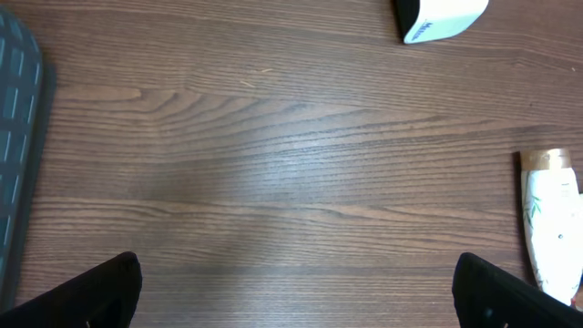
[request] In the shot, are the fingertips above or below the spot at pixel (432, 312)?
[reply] above
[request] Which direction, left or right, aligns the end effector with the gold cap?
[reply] right
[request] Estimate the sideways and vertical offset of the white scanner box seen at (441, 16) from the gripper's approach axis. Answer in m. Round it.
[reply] right 0.17, up 0.08
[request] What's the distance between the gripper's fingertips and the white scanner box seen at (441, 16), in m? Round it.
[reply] 0.35
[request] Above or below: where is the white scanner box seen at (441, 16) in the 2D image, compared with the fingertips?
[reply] above
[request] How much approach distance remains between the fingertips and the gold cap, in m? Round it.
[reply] 0.25
